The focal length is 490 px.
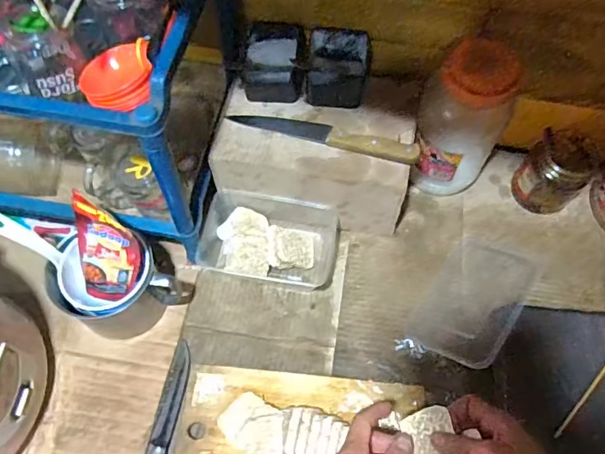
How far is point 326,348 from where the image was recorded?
25.62 inches

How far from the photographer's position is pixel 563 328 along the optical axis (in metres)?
0.596

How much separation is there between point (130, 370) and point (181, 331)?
0.076m

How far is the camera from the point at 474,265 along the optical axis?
696 mm

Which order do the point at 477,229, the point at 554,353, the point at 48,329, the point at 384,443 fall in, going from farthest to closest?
the point at 477,229 → the point at 48,329 → the point at 554,353 → the point at 384,443

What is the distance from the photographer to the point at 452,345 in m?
0.625

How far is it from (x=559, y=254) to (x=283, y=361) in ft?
1.423

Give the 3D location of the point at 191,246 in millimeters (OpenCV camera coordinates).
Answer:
(-143, 25, 638)

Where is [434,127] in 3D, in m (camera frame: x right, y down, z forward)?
(0.173, -0.130, 0.643)

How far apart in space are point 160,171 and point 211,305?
0.239 m

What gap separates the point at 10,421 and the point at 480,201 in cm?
67.3

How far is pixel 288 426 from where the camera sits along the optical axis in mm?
553

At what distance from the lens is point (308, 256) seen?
0.693 meters

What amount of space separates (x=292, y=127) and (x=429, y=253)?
0.264 m

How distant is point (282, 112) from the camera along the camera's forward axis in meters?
0.666

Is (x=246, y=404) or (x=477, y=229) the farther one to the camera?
(x=477, y=229)

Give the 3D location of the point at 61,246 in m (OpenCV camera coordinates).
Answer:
(-0.284, 0.023, 0.592)

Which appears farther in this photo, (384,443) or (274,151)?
(274,151)

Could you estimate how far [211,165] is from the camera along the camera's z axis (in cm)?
63.3

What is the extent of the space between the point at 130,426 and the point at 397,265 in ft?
1.311

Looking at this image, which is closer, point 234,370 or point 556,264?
point 234,370

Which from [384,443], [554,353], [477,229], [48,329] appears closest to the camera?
[384,443]

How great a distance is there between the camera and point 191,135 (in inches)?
27.29
